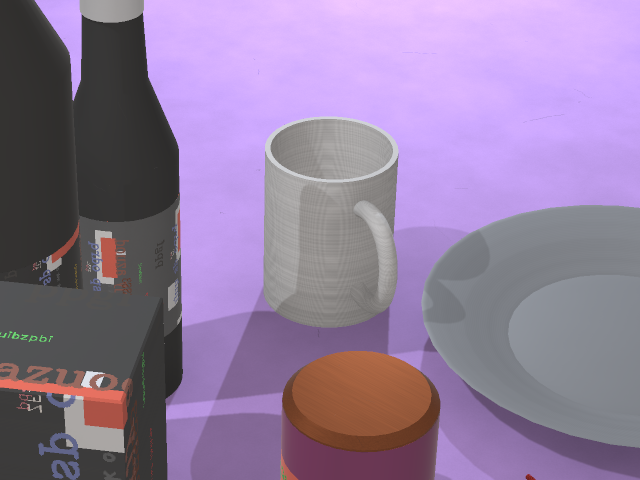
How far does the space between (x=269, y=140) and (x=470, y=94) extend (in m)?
0.291

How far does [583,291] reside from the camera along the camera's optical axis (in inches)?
39.53

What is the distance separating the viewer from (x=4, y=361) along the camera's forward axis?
0.586 meters

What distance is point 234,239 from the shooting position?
3.438 feet

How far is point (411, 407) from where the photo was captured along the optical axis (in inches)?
28.25

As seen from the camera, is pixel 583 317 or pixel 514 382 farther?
pixel 583 317

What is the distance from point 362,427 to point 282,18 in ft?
2.137

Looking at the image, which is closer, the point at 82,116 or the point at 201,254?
the point at 82,116

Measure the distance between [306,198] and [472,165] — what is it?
0.227 m

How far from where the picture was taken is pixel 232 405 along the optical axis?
91.2 cm

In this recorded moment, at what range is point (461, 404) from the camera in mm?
918

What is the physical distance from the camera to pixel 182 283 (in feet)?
3.303

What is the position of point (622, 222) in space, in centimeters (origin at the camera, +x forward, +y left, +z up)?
(104.2, -18.1, 1.0)

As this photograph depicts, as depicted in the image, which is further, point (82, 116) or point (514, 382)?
point (514, 382)

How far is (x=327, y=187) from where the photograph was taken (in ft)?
3.034

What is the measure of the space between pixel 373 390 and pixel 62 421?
0.604 ft

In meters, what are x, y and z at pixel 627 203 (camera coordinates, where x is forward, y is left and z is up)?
(1.096, -0.193, 0.023)
